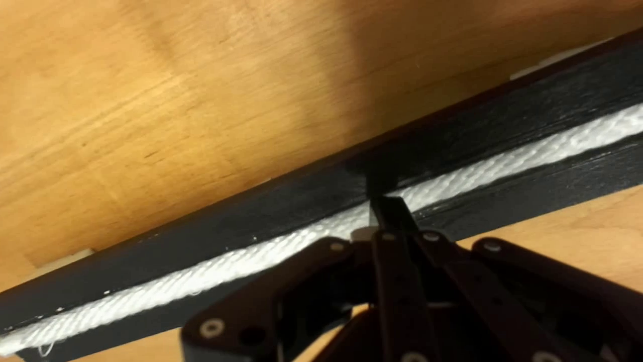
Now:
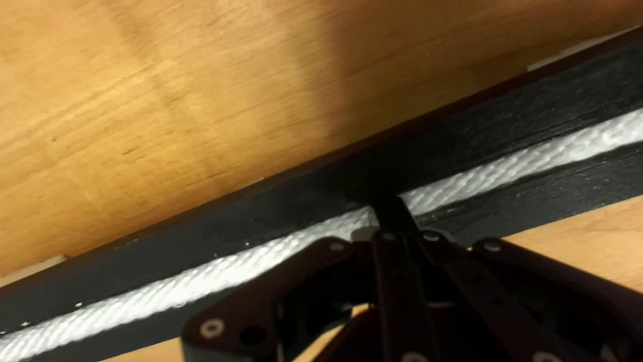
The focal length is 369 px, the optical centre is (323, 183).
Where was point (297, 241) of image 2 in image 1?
[300, 238]
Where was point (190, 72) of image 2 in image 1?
[204, 83]
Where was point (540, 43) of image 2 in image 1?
[522, 55]
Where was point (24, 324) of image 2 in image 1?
[59, 309]
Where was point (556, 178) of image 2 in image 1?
[531, 179]
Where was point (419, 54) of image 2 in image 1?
[410, 66]
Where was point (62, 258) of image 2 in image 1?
[90, 252]
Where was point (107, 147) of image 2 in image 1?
[131, 151]
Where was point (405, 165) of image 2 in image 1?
[393, 168]
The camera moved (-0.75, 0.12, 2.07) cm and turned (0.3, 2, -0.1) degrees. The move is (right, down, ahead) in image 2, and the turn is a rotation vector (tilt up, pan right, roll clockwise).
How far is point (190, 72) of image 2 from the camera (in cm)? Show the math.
Match in image 1: (204, 83)
Lens distortion: small
Corrected for the turn = (204, 83) rotated by (-0.3, -2, 0.1) degrees = (190, 84)
Shift in y = 84 − 72 = 12 px
Pixels from centre = 84 − 183 = -99 px
Depth = (focal length × move down − pixels from centre × move ahead) ÷ shift = (369 × 0.12 − (-99) × 2.07) ÷ 12 = (44.28 − (-204.93)) ÷ 12 = 249.21 ÷ 12 = 20.8 cm
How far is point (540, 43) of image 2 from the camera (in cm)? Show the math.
Match in image 1: (522, 55)
Lens distortion: small
Corrected for the turn = (522, 55) rotated by (-0.3, -2, 0.1) degrees = (506, 60)
Shift in x = 506 − 540 = -34 px
Pixels from centre = 506 − 323 = 183 px
Depth = (focal length × move right − pixels from centre × move ahead) ÷ shift = (369 × (-0.75) − 183 × 2.07) ÷ (-34) = (-276.75 − 378.81) ÷ (-34) = -655.56 ÷ (-34) = 19.3 cm
